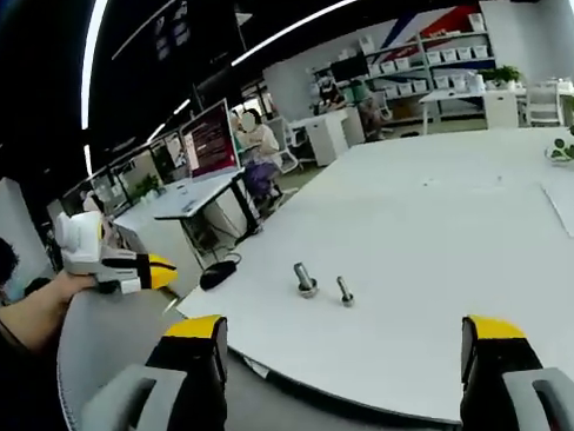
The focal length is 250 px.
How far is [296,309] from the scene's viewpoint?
1.377ft

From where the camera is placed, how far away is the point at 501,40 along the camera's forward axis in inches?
99.37

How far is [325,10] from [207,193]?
5.452m

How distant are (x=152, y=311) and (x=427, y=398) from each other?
265.8cm

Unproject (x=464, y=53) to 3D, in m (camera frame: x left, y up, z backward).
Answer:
(-3.443, 3.395, -3.318)

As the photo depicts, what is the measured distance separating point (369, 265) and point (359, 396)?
256 mm

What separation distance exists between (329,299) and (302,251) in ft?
0.617

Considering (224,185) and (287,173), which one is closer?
(224,185)

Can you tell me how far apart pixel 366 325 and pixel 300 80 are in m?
6.682

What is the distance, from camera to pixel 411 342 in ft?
0.882

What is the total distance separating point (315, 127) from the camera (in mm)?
3791

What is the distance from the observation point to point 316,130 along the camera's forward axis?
379.7cm

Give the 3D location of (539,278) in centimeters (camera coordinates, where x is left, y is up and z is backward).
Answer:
(-37.2, -10.2, -21.9)

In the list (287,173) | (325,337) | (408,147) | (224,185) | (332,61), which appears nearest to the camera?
(325,337)

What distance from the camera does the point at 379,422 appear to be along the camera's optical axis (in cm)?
19.9

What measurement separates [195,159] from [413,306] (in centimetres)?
92.9

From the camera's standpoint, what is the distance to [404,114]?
495.3 centimetres

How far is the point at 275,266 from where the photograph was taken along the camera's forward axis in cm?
56.9

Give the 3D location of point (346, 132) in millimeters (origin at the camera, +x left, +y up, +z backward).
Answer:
(-1050, 1521, -4271)

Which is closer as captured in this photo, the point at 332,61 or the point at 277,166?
the point at 277,166

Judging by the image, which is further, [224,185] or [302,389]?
[224,185]

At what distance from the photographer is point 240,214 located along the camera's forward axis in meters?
2.748

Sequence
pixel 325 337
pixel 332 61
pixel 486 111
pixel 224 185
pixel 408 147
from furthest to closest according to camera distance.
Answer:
1. pixel 332 61
2. pixel 486 111
3. pixel 408 147
4. pixel 224 185
5. pixel 325 337
